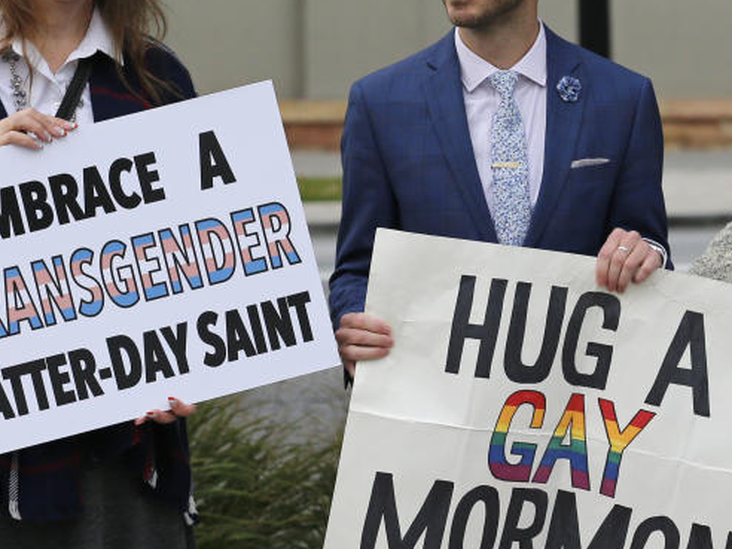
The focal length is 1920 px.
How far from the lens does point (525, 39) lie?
3.32 meters

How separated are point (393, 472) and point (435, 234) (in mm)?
414

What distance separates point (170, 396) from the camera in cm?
317

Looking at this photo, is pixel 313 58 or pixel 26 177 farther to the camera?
pixel 313 58

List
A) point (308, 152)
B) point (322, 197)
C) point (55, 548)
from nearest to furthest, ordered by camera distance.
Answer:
1. point (55, 548)
2. point (322, 197)
3. point (308, 152)

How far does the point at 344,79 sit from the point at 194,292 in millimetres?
22994

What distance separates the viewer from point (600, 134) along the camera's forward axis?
3.29 metres

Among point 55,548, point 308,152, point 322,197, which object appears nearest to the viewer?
point 55,548

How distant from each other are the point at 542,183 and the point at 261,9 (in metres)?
22.8

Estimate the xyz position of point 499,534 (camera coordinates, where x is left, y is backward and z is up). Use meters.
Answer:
(-0.23, -3.24, -0.44)

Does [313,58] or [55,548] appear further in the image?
[313,58]

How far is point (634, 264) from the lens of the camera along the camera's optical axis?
3181 mm

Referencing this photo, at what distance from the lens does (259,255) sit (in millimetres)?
3244

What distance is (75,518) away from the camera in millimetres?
3113

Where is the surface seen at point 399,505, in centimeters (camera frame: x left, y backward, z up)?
(-6, -324, -39)

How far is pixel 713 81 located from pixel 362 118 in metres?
24.7

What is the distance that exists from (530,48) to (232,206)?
589 mm

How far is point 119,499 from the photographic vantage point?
316 centimetres

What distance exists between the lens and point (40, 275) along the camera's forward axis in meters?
3.19

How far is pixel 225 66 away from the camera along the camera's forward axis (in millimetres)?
25740

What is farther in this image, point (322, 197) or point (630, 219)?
point (322, 197)

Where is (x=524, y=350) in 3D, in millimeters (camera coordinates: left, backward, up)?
(-269, -3251, -129)

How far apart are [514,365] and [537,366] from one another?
0.04m
